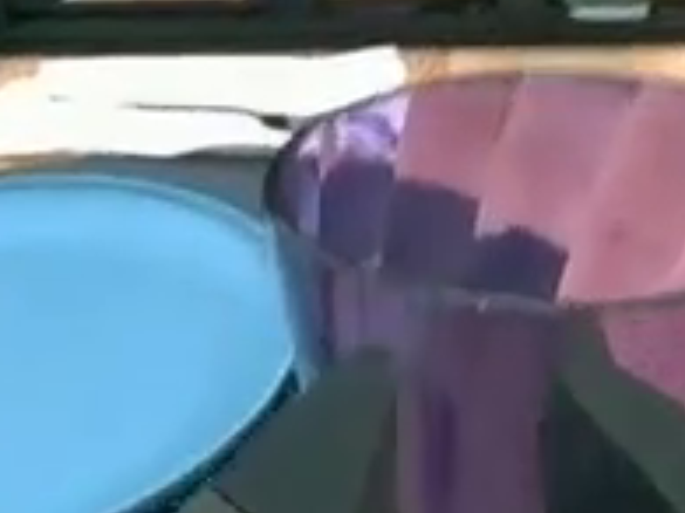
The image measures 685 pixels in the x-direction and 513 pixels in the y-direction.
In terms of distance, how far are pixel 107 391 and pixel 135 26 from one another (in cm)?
43.5

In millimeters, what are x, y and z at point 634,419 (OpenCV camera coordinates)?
(22, 12, 86)

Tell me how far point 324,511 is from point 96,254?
0.43m

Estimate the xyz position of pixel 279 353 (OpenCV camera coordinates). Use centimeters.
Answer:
(-2.2, 3.3, 39.9)

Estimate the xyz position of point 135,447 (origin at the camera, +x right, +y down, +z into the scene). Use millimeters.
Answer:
(-67, 61, 372)

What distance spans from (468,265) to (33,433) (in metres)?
0.22

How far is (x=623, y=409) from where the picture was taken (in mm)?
89

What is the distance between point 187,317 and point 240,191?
0.12m

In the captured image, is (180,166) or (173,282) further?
(180,166)

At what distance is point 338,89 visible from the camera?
659 mm

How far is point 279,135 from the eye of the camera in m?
0.61

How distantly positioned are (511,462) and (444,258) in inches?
2.68

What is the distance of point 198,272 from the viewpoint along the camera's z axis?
0.47 m

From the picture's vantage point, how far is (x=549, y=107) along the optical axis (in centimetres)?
20.6

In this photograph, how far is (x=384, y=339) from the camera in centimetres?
14.6

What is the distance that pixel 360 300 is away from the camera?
14.7cm

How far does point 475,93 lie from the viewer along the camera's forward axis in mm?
205

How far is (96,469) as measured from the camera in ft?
1.19

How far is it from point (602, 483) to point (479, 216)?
125 millimetres
